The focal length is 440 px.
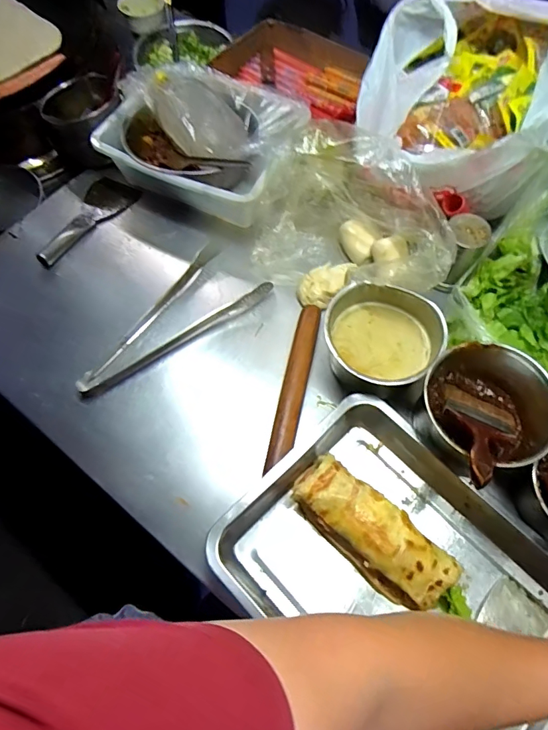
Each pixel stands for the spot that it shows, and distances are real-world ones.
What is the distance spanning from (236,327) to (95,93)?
531 mm

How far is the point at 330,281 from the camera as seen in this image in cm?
69.5

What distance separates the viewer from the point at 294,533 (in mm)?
556

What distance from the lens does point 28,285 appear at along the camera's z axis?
2.380 ft

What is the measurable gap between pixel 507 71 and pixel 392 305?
418 mm

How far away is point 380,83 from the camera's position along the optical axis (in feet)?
2.285

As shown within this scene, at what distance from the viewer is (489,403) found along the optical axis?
1.946 feet

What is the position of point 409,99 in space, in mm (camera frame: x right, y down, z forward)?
(204, -402, 674)

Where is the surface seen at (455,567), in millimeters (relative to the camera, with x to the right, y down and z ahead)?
(204, 228, 496)

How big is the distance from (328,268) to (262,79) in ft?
1.631

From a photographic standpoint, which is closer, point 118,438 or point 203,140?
point 118,438

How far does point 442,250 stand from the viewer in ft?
1.926

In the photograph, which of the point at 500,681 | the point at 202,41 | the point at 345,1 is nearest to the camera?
the point at 500,681

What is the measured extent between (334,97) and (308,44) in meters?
0.148

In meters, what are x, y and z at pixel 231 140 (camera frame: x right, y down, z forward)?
(-0.068, -0.360, 0.717)

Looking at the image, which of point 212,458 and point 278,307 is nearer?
point 212,458

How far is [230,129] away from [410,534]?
2.129 feet

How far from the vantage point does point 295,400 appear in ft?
1.965

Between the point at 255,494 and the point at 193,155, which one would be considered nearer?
the point at 255,494

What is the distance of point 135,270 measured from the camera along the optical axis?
739mm

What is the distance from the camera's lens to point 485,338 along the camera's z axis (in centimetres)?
59.4

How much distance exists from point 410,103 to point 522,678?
2.347 feet

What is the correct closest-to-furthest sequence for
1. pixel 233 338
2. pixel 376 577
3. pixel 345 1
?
pixel 376 577
pixel 233 338
pixel 345 1
